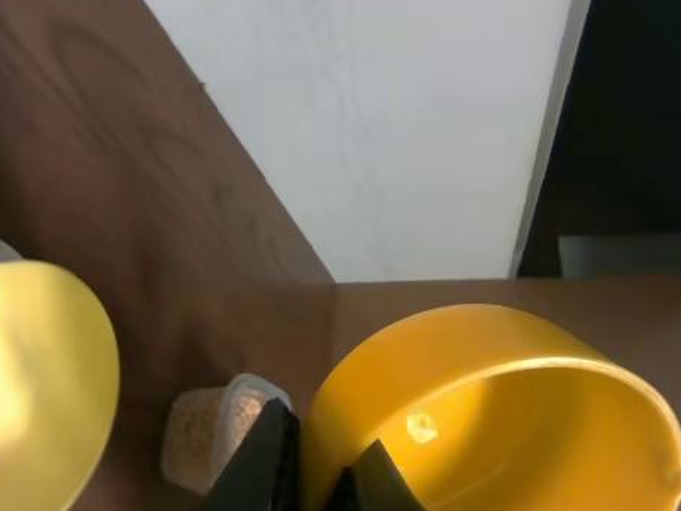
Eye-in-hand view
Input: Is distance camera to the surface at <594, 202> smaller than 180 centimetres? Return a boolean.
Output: True
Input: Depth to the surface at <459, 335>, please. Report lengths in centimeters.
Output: About 9.0 centimetres from the camera.
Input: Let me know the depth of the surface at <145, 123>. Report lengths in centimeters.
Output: The surface at <145, 123> sits about 40.9 centimetres away.
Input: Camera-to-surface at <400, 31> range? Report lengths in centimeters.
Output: Close to 43.7 centimetres.
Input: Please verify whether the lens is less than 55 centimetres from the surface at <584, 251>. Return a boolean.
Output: False
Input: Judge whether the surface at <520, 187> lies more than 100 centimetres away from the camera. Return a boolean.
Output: False
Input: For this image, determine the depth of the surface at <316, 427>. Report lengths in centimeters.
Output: Its depth is about 8.4 centimetres.
